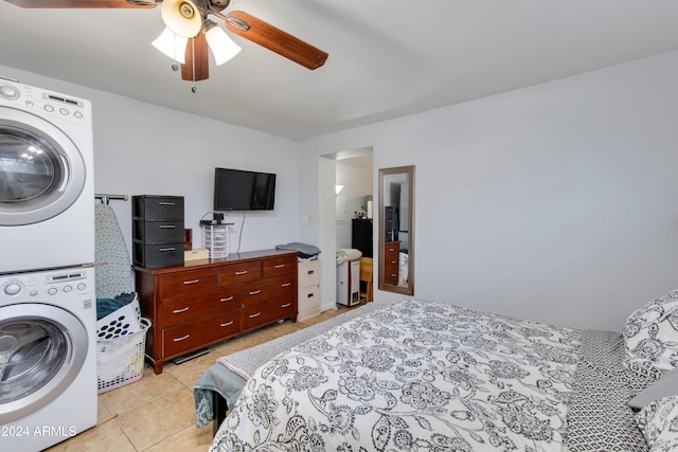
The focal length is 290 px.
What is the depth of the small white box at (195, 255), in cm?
274.4
